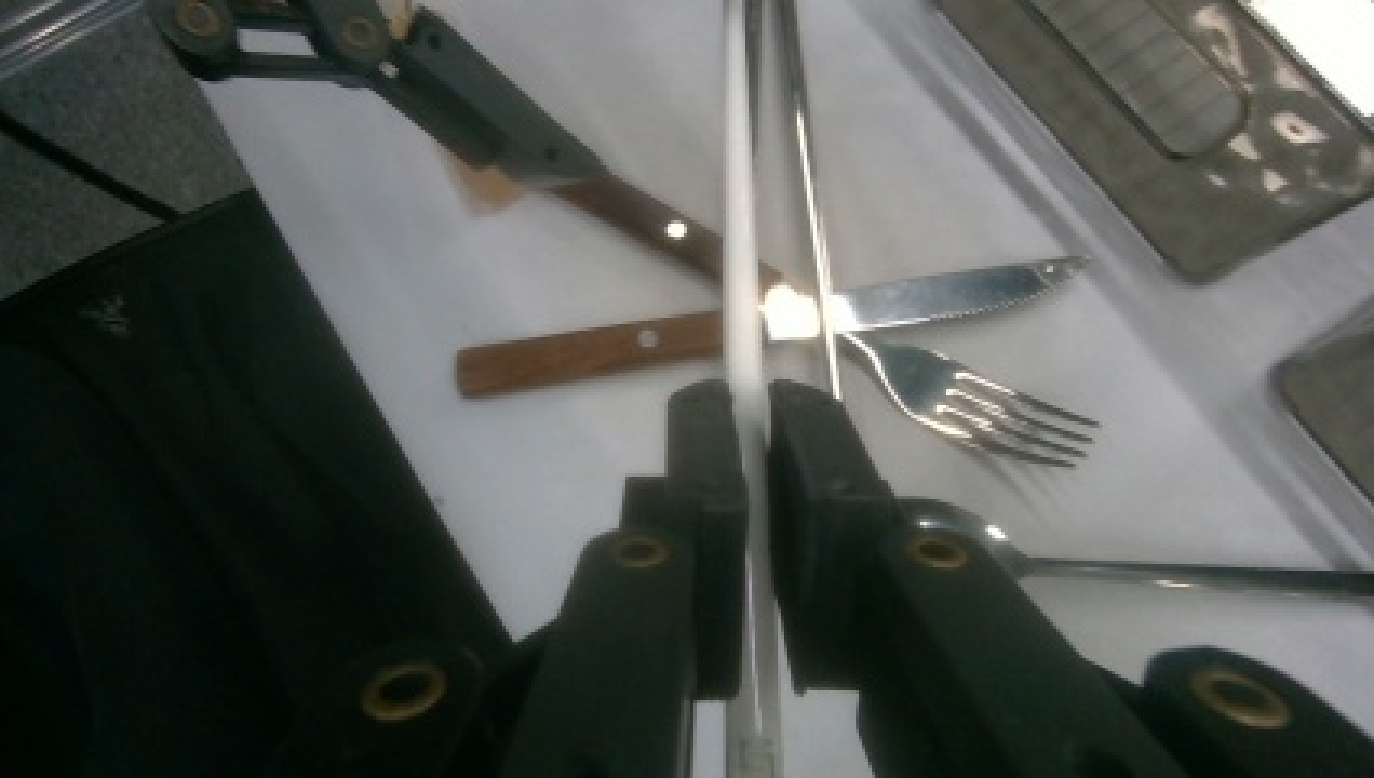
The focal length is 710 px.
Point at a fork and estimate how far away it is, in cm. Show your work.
Location: (980, 413)
Opposite edges: (873, 365), (1080, 457)
Size in pixels = √((1080 − 873)² + (457 − 365)²) = 227 px
Real size ≈ 7.1 cm
Distance = focal length × real size / size in pixels = 710 × 7.1 / 227 = 22.2 cm
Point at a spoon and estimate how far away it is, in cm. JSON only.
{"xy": [1262, 581], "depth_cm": 21.0}
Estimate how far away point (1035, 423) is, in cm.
22.4
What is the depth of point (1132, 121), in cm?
21.4
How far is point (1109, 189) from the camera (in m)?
0.238
